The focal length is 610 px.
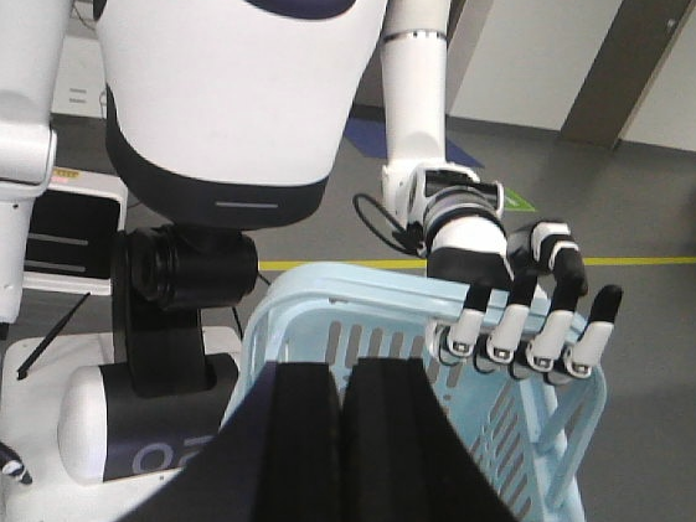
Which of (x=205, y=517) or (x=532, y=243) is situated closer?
(x=205, y=517)

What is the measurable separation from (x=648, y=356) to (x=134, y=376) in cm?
189.8

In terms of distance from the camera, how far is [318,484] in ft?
0.281

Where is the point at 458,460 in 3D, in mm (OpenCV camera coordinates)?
(16, 29, 90)

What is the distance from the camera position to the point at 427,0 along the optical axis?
0.730 meters

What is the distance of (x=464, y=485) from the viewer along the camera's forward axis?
0.084m

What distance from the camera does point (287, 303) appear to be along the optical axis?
13.92 inches

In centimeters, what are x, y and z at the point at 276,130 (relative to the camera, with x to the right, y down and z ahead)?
(-7.7, -13.9, 65.1)

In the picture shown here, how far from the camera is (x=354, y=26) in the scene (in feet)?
2.128

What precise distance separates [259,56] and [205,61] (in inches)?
2.12

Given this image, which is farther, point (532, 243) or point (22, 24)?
point (22, 24)

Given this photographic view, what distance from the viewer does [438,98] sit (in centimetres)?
76.5

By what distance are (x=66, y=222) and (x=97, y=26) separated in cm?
118.9

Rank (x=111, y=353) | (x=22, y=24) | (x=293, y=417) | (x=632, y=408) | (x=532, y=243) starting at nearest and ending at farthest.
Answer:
1. (x=293, y=417)
2. (x=532, y=243)
3. (x=22, y=24)
4. (x=111, y=353)
5. (x=632, y=408)

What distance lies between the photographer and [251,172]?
66.0 cm

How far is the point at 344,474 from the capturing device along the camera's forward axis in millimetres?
92

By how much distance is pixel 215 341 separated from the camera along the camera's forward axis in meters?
1.199

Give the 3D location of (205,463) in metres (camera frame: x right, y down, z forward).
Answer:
(-0.020, 0.028, 0.087)

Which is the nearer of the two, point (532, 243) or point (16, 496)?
point (532, 243)

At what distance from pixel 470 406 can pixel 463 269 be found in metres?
0.224

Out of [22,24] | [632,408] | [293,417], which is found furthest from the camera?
[632,408]

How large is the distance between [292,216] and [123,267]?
39.1 cm

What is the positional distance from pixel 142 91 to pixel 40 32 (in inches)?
4.30
